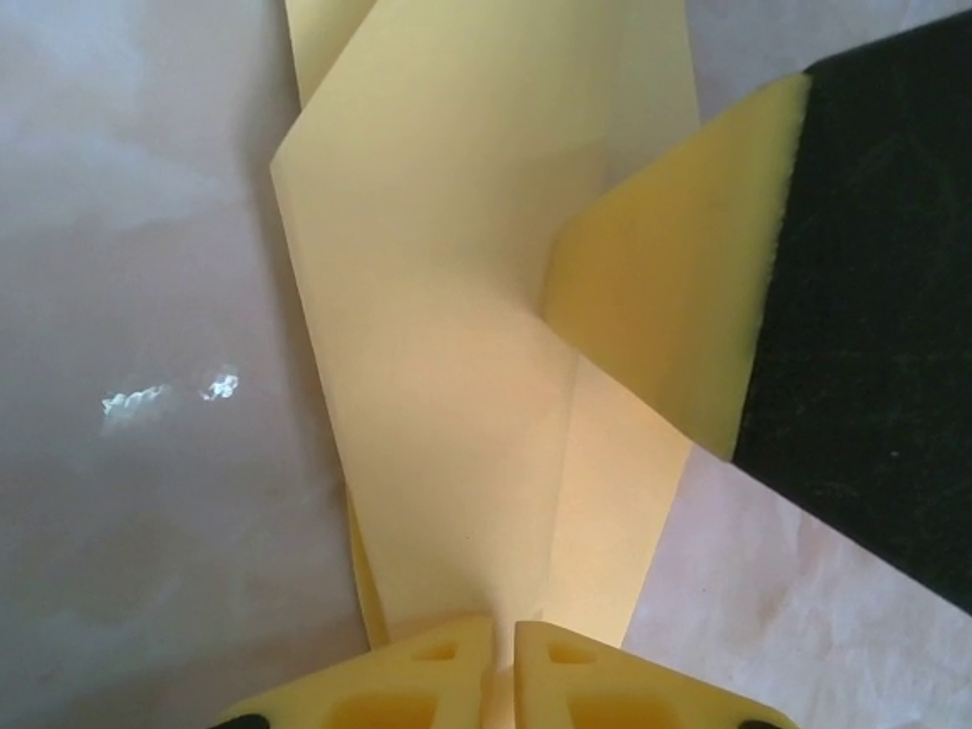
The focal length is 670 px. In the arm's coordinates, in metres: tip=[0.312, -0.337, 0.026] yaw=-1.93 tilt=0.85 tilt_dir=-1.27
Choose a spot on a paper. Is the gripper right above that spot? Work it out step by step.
Paper: pixel (512, 478)
Where the gripper would land: (456, 632)
Error right in the image ≈ 0.010 m
Error up in the image ≈ 0.023 m
Image right, in the arm's axes = (cos(yaw), sin(yaw)) = (cos(-1.93), sin(-1.93)) = (-0.352, -0.936)
Image up, in the arm's axes = (-sin(yaw), cos(yaw)) = (0.936, -0.352)
Move = error right × image right + error up × image up = 0.010 × (-0.352, -0.936) + 0.023 × (0.936, -0.352) = (0.018, -0.017) m
New position = tip + move = (0.312, -0.337) + (0.018, -0.017) = (0.330, -0.354) m
Length of the move = √(0.018² + (-0.017)²) = 0.025 m
Lined up (within 0.02 m)? 0.025 ≥ 0.02, so no
